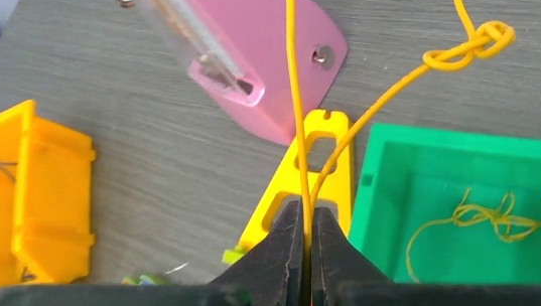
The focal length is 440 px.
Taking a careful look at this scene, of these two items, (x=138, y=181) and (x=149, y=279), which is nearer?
(x=149, y=279)

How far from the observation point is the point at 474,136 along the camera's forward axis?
22.8 centimetres

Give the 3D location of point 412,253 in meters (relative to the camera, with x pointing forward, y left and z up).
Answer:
(0.293, -0.099, -0.070)

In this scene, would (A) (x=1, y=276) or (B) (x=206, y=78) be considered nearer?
(B) (x=206, y=78)

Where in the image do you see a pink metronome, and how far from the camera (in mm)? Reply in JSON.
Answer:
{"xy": [231, 22], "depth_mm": 278}

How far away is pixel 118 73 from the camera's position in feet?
1.635

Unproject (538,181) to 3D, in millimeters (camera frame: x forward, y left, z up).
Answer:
(243, -160, -17)

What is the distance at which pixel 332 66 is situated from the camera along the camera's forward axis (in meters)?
0.358

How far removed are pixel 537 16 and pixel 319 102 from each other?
6.95 inches

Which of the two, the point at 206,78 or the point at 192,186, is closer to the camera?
the point at 206,78

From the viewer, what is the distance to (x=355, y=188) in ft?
1.073

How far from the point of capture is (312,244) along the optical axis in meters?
0.106

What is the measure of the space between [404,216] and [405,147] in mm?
72

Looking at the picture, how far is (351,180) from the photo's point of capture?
1.061ft

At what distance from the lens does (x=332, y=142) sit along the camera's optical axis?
0.348m

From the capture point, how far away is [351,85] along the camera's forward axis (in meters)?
0.360

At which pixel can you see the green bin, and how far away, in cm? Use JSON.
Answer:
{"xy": [483, 146], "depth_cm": 22.4}

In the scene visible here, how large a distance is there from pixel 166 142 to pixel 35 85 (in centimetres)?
23.4

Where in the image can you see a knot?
(481,41)

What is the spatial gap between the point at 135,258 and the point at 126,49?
23.4 centimetres
